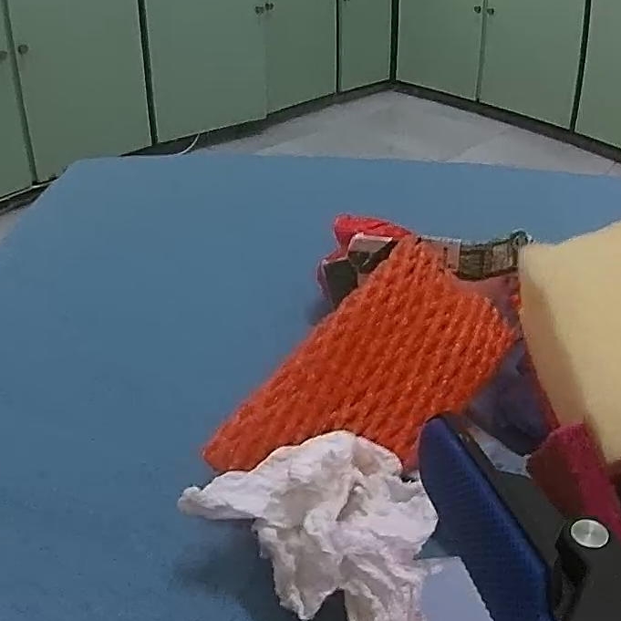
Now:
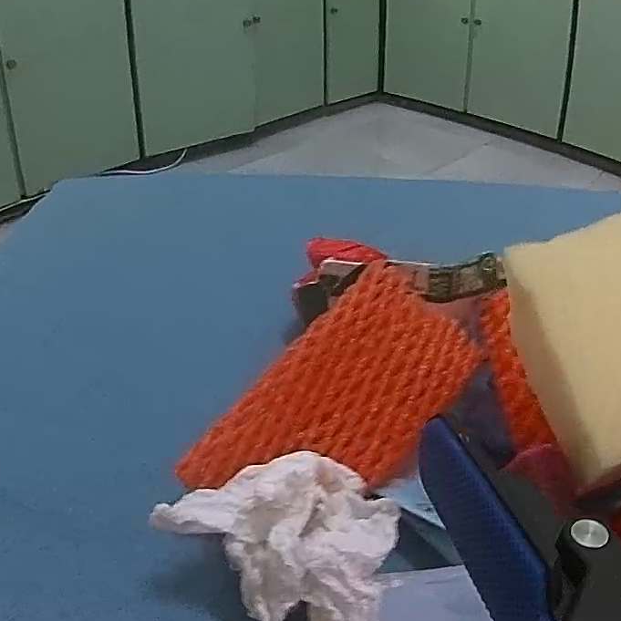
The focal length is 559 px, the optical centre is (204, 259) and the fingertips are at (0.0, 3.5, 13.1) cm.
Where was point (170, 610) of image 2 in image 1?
[197, 600]
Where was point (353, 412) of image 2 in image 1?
[386, 391]
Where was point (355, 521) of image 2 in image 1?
[393, 504]
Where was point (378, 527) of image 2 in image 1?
[418, 510]
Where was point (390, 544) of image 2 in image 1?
[430, 528]
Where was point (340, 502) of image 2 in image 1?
[377, 485]
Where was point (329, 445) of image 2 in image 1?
[362, 425]
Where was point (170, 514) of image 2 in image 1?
[199, 498]
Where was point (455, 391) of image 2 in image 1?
[489, 371]
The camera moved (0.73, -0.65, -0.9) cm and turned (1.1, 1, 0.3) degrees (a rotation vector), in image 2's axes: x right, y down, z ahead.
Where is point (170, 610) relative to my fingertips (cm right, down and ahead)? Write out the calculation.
In image 1: (197, 600)
Lens distortion: too large to triangulate
Depth ≈ 17.6 cm
Right of the camera ≈ -1.2 cm
Down from the camera ≈ 12.9 cm
Offset = (right, down, depth) − fingertips = (-1.2, 12.9, 17.6) − (0.0, 3.5, 13.1) = (-1.2, 9.4, 4.5) cm
Between the fingers? no
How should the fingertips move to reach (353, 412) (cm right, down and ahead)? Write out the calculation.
In image 1: (386, 391)
Lens distortion: too large to triangulate
Depth ≈ 20.9 cm
Right of the camera ≈ 5.9 cm
Down from the camera ≈ 6.0 cm
Offset = (right, down, depth) − fingertips = (5.9, 6.0, 20.9) − (0.0, 3.5, 13.1) = (5.9, 2.5, 7.8) cm
Between the fingers? no
